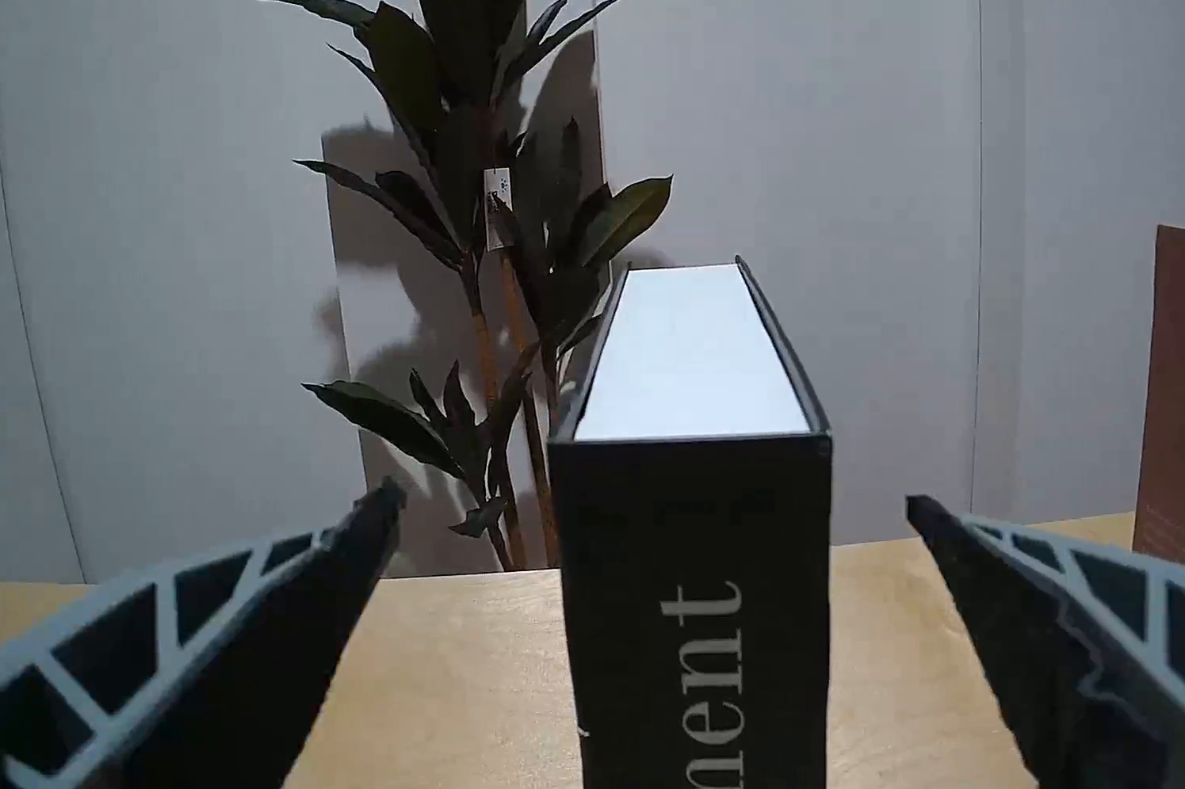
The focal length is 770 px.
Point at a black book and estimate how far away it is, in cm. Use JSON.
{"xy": [694, 444], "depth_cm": 10.4}
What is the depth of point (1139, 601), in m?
0.080
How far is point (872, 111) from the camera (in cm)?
157.1
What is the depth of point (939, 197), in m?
1.611
